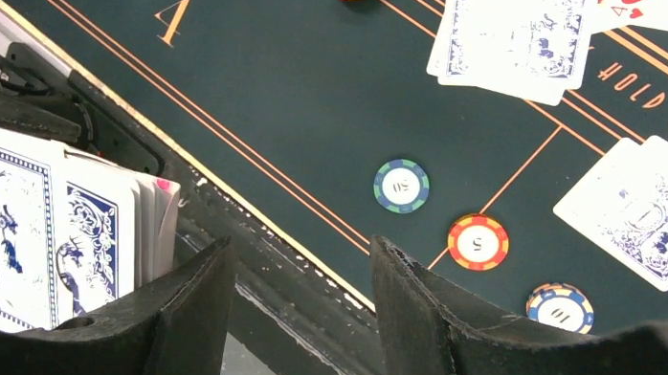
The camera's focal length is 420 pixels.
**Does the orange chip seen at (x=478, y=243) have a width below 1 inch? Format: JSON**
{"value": false}

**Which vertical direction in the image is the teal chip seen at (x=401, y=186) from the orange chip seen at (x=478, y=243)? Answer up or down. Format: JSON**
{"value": "up"}

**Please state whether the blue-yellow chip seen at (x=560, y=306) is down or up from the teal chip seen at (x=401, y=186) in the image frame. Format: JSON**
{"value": "down"}

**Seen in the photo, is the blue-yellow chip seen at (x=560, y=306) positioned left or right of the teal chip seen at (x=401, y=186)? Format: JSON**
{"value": "right"}

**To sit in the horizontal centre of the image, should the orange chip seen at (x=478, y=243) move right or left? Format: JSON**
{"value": "left"}

